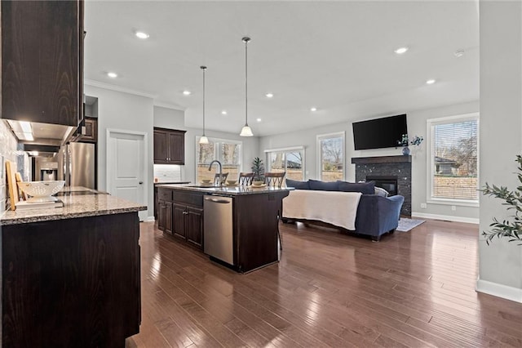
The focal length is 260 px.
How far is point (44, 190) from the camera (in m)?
1.645
